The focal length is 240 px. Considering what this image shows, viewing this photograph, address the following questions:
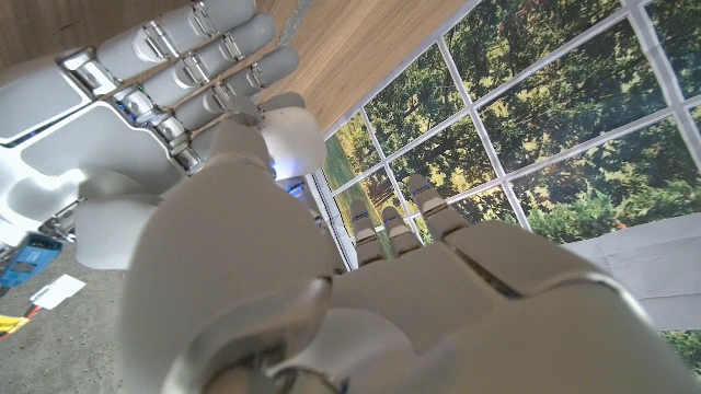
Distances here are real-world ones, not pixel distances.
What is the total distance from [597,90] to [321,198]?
57.4 cm

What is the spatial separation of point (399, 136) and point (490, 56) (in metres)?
0.194

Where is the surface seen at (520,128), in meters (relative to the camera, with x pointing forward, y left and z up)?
(0.392, -0.282, 0.111)

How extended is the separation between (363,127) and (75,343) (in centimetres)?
81.3

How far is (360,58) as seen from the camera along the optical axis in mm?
413

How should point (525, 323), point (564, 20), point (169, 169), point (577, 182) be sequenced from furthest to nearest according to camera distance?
point (577, 182), point (564, 20), point (169, 169), point (525, 323)

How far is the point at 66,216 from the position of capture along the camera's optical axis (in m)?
0.150

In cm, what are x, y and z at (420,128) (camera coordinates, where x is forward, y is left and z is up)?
(48.8, -15.0, 13.8)

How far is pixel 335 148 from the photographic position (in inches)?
24.93

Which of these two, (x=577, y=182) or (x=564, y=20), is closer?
(x=564, y=20)

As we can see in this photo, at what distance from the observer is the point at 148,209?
13.7 centimetres

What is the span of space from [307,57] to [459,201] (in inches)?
14.18

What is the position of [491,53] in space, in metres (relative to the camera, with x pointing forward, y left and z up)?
(0.390, -0.234, 0.221)

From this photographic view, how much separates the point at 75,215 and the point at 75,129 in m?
0.047

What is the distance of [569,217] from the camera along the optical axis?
15.09 inches

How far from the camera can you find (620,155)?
1.102ft

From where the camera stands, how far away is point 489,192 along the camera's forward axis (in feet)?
1.446

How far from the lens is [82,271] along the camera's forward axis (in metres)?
0.604

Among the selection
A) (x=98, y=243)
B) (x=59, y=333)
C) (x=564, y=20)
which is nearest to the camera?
(x=98, y=243)

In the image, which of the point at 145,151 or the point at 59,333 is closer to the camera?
the point at 145,151

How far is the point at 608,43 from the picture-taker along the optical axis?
31.5cm

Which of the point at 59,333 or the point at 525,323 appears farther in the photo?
the point at 59,333

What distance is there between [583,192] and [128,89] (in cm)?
53.7
